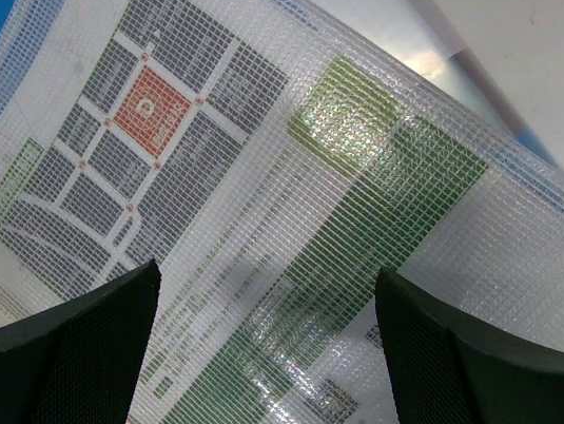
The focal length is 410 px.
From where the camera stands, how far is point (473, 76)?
0.588 ft

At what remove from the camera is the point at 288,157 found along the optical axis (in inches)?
7.38

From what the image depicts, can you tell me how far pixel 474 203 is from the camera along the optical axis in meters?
0.167

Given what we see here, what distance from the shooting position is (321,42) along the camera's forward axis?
7.08 inches

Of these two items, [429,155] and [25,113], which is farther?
[25,113]

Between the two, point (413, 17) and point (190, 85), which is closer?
point (413, 17)

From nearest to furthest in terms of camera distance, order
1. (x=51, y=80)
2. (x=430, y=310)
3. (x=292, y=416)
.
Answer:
(x=430, y=310), (x=292, y=416), (x=51, y=80)

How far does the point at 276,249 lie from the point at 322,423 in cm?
8.5

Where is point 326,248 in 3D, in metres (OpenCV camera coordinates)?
(0.020, 0.016, 0.186)

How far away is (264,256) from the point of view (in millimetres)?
194

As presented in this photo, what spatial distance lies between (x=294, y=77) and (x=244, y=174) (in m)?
0.049

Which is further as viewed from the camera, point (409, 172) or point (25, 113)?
point (25, 113)

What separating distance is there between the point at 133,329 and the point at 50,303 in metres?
0.133

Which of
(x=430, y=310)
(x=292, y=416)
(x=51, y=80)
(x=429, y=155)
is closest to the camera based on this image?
(x=430, y=310)

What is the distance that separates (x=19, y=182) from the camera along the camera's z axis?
22.7 cm

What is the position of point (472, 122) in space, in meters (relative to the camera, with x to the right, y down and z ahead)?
(0.077, -0.036, 0.167)

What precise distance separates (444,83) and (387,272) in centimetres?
8.8

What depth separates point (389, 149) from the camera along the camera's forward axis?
0.574 ft

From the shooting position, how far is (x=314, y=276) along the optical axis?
188 mm

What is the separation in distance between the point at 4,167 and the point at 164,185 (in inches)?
3.95

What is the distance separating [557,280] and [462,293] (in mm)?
36

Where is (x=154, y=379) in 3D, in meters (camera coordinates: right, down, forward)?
(-0.067, 0.088, 0.213)

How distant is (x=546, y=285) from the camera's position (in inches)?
6.40
